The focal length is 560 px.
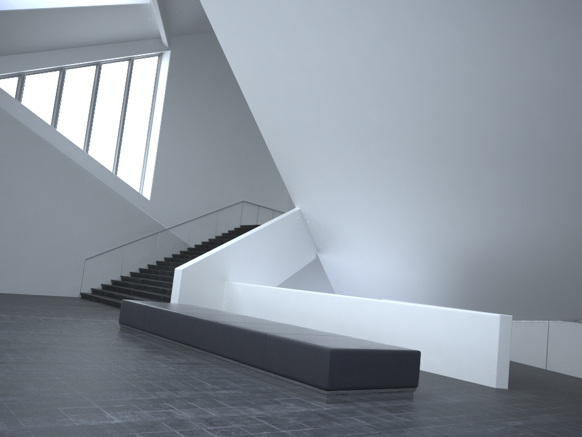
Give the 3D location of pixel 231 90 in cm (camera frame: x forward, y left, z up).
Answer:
(2416, 260, 555)

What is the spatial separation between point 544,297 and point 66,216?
1415 centimetres

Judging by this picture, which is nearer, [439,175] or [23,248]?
[439,175]

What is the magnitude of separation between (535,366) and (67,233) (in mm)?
14150

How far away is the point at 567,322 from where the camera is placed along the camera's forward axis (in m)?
11.6

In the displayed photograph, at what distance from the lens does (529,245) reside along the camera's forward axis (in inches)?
426

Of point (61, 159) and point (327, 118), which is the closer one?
point (327, 118)

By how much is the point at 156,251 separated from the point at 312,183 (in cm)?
774

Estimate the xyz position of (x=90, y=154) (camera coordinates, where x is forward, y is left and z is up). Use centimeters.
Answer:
(1931, 698, 222)

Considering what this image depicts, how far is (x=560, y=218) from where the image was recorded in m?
9.69

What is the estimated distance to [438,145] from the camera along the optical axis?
35.3 ft

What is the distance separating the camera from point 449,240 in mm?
12879

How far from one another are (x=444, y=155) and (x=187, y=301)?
685 cm

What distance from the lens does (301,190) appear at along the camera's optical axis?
56.6 ft

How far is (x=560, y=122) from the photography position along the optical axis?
8.27m

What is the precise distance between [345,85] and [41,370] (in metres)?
8.18

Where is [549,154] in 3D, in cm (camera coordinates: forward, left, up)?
(886, -409, 102)

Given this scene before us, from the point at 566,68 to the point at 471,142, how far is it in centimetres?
257

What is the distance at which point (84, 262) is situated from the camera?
60.8ft

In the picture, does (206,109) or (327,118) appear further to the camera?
(206,109)

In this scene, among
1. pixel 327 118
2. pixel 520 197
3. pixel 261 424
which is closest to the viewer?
pixel 261 424

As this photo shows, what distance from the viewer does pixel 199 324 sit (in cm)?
796

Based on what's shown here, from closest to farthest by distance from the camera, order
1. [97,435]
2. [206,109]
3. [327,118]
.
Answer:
[97,435] < [327,118] < [206,109]
